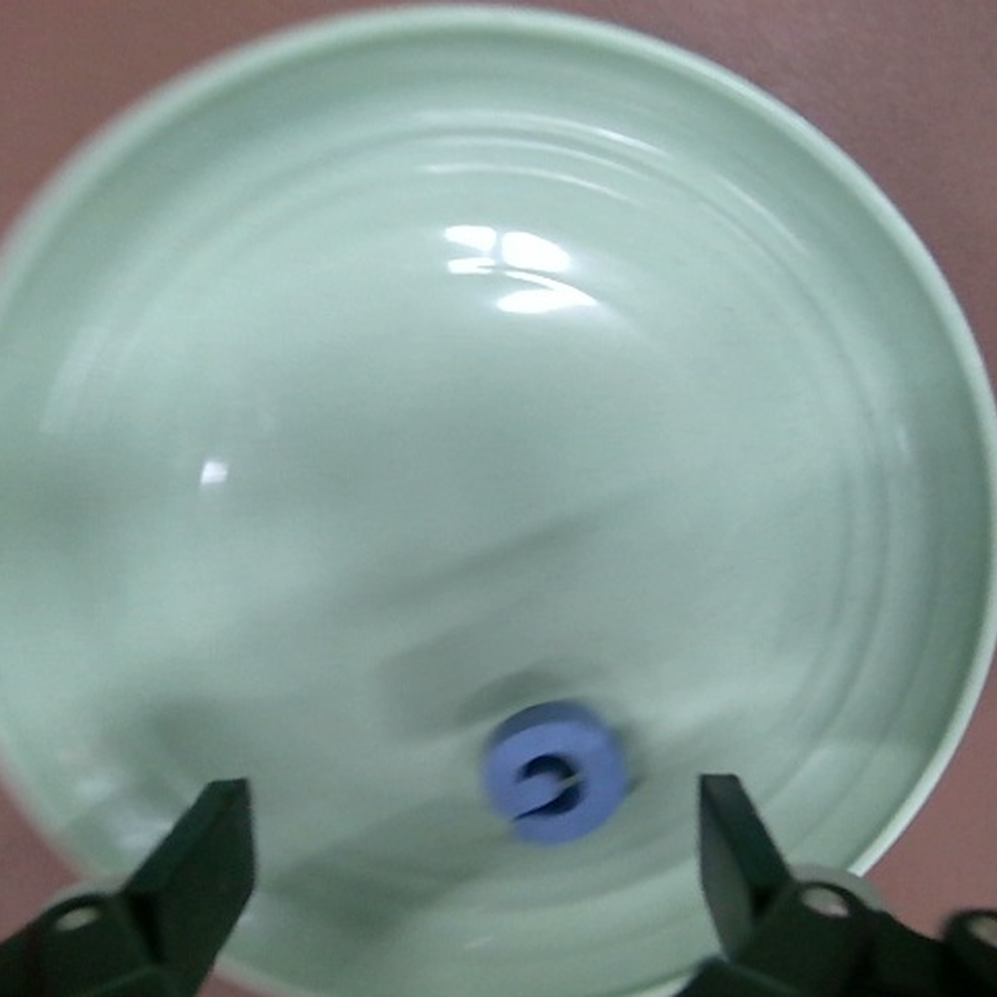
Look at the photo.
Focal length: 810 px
Up or down, in the image from the gripper's camera, to point the fingers at the pale green plate at (455, 368)?
[1] up
[2] down
=> [1]
how far till the fingertips are even with the pale green plate at (455, 368)
=> 6 mm
how far left or right do the fingers have to go to be in line with the pale green plate at (455, 368)
=> 4 mm to the left
